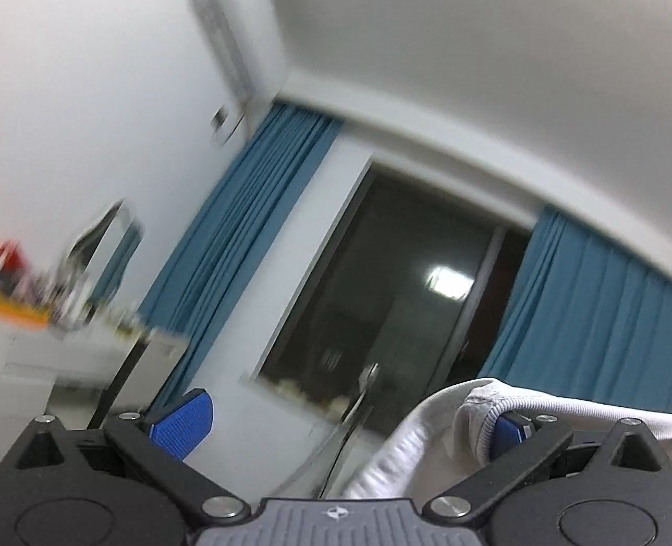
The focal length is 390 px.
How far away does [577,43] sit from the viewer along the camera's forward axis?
1.12 meters

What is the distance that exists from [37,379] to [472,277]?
2102mm

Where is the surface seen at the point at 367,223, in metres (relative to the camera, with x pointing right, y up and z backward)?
(0.184, 0.288, -2.238)

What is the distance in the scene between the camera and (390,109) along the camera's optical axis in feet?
6.79

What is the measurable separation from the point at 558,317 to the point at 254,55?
204.1cm

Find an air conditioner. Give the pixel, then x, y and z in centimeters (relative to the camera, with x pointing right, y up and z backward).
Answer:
[230, 41], at (-49.3, 109.6, -154.8)

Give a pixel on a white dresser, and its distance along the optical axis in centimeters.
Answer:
(22,370), 85.6 centimeters

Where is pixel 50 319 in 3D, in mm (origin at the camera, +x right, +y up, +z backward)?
(-970, -141, -1048)

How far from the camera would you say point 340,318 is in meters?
2.11

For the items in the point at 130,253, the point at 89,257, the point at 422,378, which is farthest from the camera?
the point at 422,378

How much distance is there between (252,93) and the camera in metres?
1.93

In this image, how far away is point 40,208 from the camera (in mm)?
1081

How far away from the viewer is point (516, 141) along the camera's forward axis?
1.87 m

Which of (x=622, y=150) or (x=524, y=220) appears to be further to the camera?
(x=524, y=220)

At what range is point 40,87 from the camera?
863 mm

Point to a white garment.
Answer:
(444, 438)

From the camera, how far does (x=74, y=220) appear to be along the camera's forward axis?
1276 mm

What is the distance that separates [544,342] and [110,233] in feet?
7.03

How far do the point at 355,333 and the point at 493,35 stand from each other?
1.65 m

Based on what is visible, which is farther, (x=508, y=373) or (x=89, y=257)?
(x=508, y=373)
